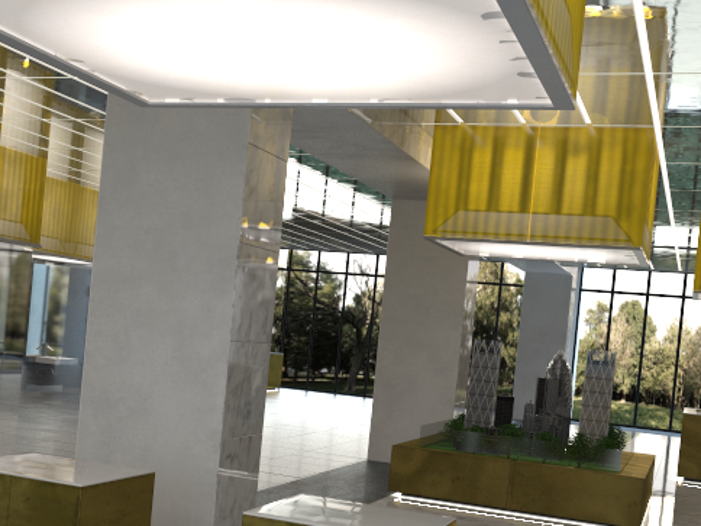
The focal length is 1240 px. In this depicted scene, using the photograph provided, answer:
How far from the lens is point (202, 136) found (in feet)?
42.0

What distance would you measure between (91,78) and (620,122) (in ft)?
39.9

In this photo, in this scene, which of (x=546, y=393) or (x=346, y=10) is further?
(x=546, y=393)

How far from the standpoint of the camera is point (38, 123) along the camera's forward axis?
73.7 ft

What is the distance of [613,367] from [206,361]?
37.0 feet

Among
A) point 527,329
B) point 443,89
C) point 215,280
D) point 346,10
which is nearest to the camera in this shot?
point 346,10

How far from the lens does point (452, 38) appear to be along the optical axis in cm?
695

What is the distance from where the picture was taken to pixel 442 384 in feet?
85.1

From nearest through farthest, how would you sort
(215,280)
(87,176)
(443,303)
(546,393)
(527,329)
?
(215,280) < (546,393) < (443,303) < (87,176) < (527,329)

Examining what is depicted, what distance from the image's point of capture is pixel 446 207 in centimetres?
2018

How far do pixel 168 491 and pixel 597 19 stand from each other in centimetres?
641

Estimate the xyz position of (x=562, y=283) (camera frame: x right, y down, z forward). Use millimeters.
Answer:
(7308, 795, 47845)

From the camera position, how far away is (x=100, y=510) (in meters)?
9.90

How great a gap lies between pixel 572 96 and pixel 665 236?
28606mm

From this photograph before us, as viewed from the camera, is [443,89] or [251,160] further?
[251,160]

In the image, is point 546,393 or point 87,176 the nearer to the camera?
point 546,393

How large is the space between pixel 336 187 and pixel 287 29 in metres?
22.8

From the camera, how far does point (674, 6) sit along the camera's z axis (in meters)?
13.0

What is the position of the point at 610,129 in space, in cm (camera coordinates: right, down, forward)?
(363, -191, 1972)

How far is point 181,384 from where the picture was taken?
1264 cm

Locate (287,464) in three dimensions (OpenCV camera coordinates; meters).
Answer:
(-1.17, 3.76, 23.44)

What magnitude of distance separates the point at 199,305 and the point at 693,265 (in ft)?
117

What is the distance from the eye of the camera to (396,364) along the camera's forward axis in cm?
2617
